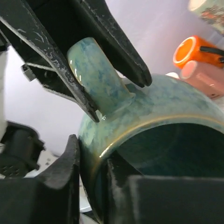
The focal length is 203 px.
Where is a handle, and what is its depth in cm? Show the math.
Location: (96, 70)
Endpoints: (75, 43), (120, 108)
Size in the image = √((120 − 75)² + (108 − 43)²) = 79 px
Real size ≈ 4.0 cm
Distance from the camera = focal length × real size / size in the image = 203 × 4.0 / 79 = 10.3 cm
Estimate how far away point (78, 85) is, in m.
0.101
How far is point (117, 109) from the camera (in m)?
0.104
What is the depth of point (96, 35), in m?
0.117
